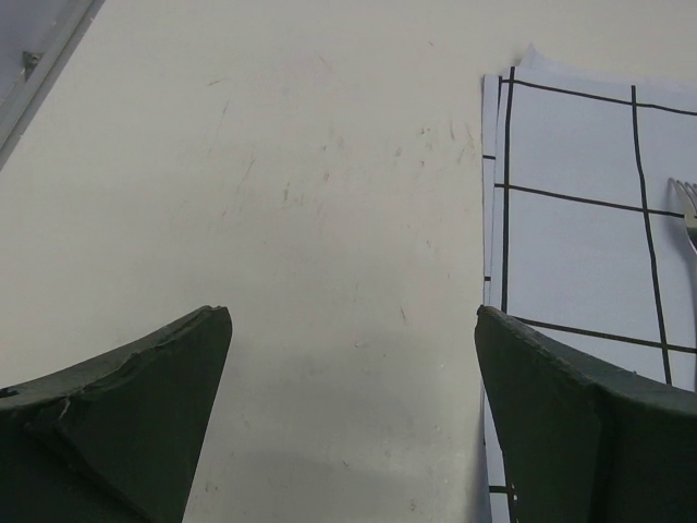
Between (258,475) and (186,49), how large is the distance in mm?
277

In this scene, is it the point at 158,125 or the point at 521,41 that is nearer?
the point at 158,125

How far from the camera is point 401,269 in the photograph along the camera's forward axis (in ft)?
0.751

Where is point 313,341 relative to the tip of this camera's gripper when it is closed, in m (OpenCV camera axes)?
(-0.018, 0.019, 0.062)

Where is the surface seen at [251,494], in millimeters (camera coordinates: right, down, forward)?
(-42, 98, 182)

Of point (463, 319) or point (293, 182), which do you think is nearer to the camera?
point (463, 319)

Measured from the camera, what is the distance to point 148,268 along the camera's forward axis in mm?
226

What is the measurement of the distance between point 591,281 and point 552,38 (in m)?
0.194

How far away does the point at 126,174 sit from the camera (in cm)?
25.1

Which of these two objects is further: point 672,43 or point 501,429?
point 672,43

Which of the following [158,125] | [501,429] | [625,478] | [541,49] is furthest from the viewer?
[541,49]

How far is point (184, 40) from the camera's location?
0.985ft

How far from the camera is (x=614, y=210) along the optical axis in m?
0.248

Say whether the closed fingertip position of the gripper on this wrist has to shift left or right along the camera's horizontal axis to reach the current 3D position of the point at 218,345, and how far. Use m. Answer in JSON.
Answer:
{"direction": "left", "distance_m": 0.043}

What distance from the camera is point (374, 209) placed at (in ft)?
0.803

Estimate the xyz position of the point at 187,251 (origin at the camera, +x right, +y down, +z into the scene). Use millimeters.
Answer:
(-87, -8, 231)

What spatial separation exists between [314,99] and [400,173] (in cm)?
7.9

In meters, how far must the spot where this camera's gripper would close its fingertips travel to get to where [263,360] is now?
0.076

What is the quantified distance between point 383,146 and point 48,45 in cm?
27.7

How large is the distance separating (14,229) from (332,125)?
0.628 feet

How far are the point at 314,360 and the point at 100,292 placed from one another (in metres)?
0.117

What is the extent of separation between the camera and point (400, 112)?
27.6 centimetres

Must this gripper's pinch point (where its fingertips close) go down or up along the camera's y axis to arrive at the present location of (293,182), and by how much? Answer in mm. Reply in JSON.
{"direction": "up", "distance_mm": 67}

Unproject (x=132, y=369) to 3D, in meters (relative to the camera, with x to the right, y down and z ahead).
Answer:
(-0.045, 0.022, 0.089)

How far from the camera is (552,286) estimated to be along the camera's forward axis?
0.227 metres

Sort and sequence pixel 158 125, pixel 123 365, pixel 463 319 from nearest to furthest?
pixel 123 365
pixel 463 319
pixel 158 125

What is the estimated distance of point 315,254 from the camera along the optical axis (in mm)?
232
